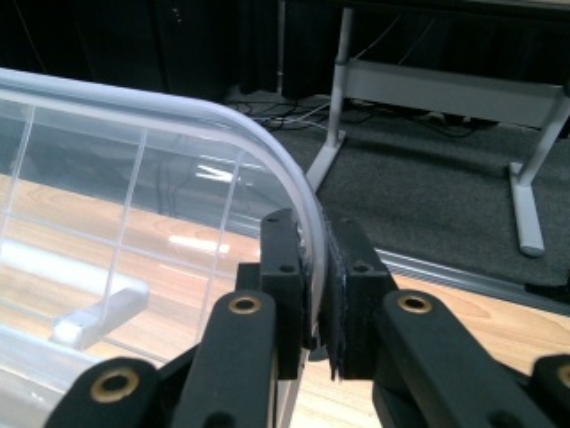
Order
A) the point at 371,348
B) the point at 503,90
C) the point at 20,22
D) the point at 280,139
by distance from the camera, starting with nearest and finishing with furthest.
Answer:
the point at 371,348 < the point at 20,22 < the point at 503,90 < the point at 280,139

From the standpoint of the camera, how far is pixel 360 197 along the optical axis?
146.4 centimetres

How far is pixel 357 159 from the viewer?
64.45 inches

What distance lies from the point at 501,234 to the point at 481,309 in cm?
114.5

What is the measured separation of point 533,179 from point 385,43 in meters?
0.81

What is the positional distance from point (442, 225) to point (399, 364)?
1.40 meters

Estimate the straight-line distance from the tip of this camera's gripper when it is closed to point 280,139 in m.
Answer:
1.66

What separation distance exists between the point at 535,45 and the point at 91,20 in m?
1.58

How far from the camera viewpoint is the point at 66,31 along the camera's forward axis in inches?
48.33

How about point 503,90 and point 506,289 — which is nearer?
point 506,289

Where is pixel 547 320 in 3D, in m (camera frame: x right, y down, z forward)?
(0.225, 0.091, 0.334)

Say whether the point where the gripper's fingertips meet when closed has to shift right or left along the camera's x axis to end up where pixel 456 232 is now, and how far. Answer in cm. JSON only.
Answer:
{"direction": "right", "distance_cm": 58.3}

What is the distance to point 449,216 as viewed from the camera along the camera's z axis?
54.85 inches

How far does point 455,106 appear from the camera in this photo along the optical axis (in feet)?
4.71

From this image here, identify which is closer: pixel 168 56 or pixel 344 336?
pixel 344 336

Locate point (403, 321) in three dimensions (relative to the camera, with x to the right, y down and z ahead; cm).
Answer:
(2.0, 1.8, 6.5)

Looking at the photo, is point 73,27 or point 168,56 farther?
point 168,56

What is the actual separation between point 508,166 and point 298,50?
1.06 m

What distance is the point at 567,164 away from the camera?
1641mm

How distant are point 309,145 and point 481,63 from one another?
2.497ft

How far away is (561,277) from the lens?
1208 mm

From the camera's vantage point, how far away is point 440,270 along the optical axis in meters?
1.22

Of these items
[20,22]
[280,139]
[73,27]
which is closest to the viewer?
[20,22]

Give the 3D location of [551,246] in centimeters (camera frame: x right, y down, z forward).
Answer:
(88.5, 11.0, 130.0)

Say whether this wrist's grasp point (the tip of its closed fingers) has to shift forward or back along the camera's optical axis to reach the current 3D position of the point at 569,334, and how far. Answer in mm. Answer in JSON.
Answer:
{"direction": "forward", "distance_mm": 212}

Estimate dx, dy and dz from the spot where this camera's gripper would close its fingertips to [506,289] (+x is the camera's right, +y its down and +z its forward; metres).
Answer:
(0.655, 0.219, 1.052)

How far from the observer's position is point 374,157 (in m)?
1.65
